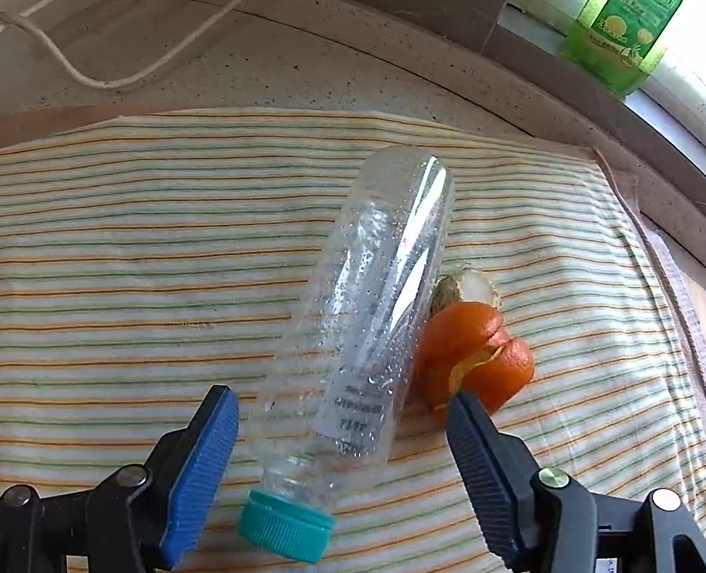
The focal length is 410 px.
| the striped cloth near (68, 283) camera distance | 157 millimeters. |
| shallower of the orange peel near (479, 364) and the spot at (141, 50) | The orange peel near (479, 364). |
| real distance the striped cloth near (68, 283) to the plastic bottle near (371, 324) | 137 millimeters. |
